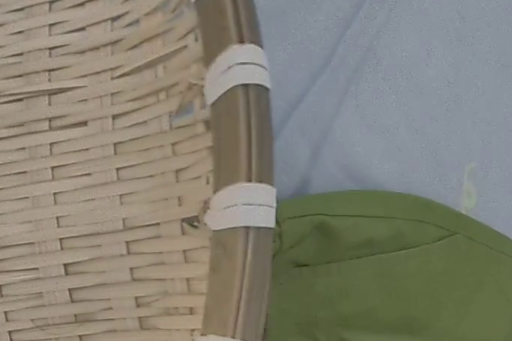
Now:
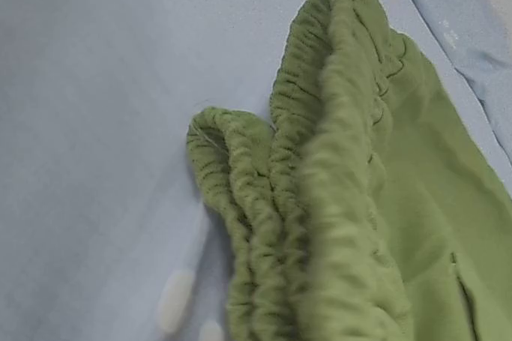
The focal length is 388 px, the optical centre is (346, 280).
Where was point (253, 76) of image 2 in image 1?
hidden
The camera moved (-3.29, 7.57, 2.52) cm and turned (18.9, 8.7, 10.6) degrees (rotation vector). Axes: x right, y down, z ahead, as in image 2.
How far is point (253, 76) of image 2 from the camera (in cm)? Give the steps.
Same point in image 1: hidden, so can't triangulate
Depth by eye: about 12.7 cm
